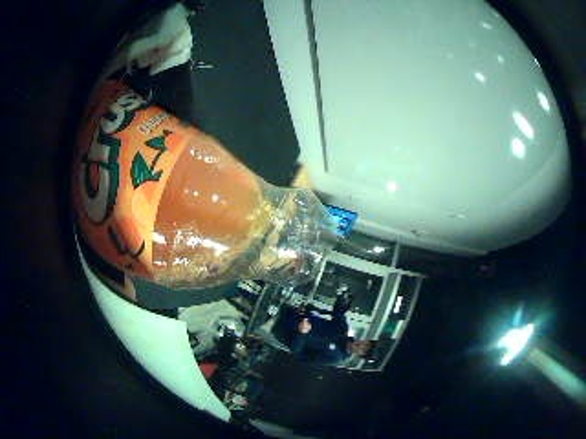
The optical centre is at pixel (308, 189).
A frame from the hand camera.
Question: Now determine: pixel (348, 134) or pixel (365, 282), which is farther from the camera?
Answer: Pixel (365, 282).

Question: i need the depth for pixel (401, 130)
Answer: 53.6 cm.

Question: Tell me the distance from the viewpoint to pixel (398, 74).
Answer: 34.8 cm.

